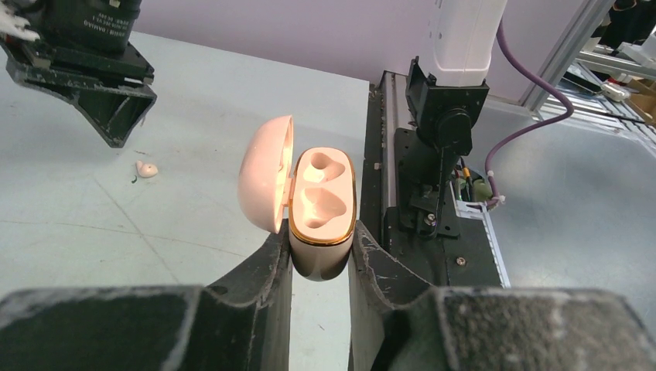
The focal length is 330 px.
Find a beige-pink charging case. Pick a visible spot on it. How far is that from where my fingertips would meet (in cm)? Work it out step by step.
Where the fingertips would meet: pixel (324, 225), depth ≈ 14.9 cm
Beige-pink charging case: pixel (317, 193), depth ≈ 11.6 cm
Ahead = object depth − fingertip depth = 11.6 − 14.9 = -3.3 cm
Right of the fingertips ≈ -0.2 cm
Down from the fingertips ≈ -1.5 cm
Distance = √(ahead² + right² + down²) = √((-3.3)² + (-0.2)² + (-1.5)²) = 3.6 cm
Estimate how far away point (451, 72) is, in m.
0.308
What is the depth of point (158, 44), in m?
0.597
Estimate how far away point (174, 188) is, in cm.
36.1
